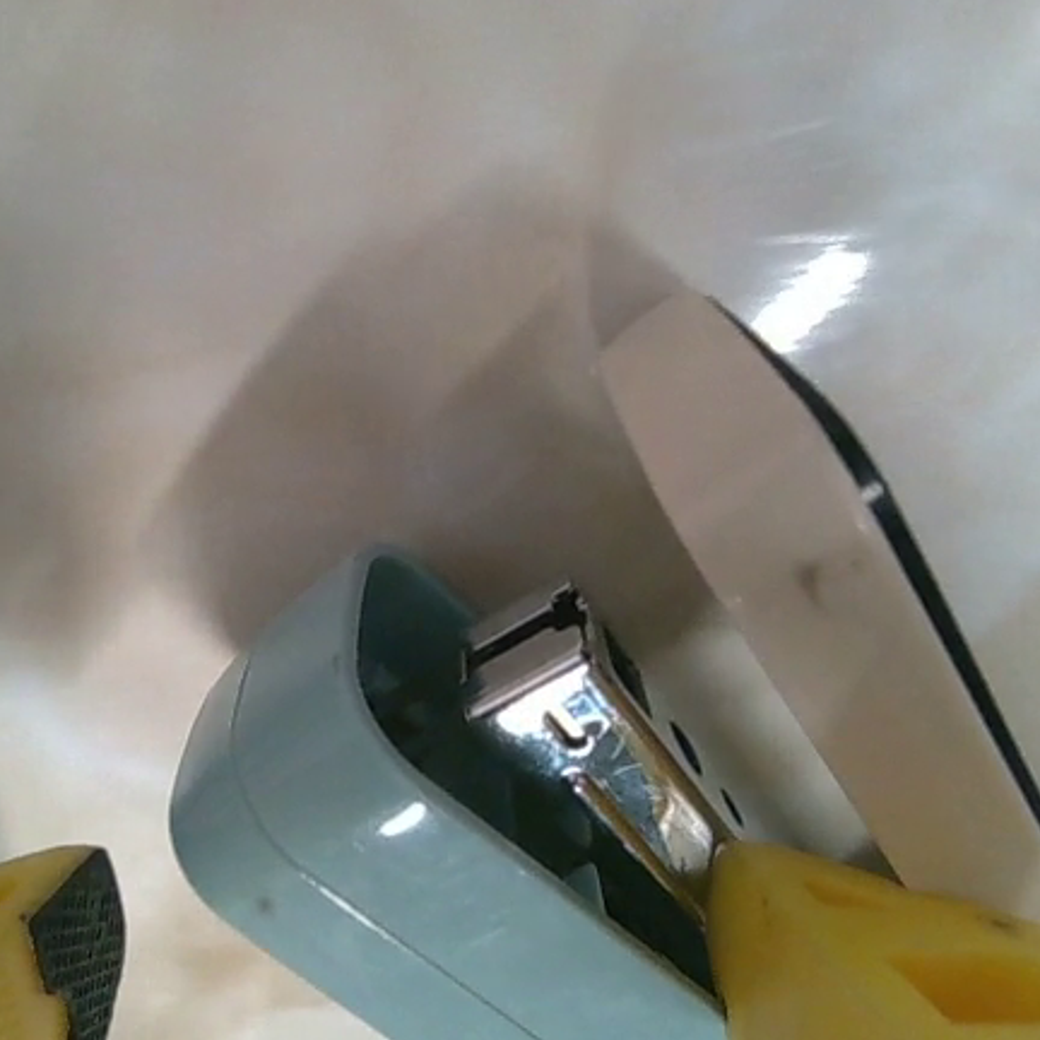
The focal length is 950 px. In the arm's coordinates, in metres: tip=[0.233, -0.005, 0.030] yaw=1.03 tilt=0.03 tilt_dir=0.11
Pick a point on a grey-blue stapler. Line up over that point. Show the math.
Grey-blue stapler: pixel (335, 841)
Going straight down, the gripper lands at: (411, 892)
Gap right in the picture ≈ -0.007 m
Gap up in the picture ≈ 0.015 m
Picture right, in the arm's axes = (cos(yaw), sin(yaw)) = (cos(1.03), sin(1.03)) = (0.515, 0.857)
Picture up, in the arm's axes = (-sin(yaw), cos(yaw)) = (-0.857, 0.515)
Move = gap right · picture right + gap up · picture up = -0.007 · (0.515, 0.857) + 0.015 · (-0.857, 0.515) = (-0.016, 0.002) m
New position = tip + move = (0.233, -0.005) + (-0.016, 0.002) = (0.217, -0.003) m
Length of the move = √((-0.016)² + 0.002²) = 0.016 m
Already lined up (within 0.02 m)? 0.016 < 0.02, so yes
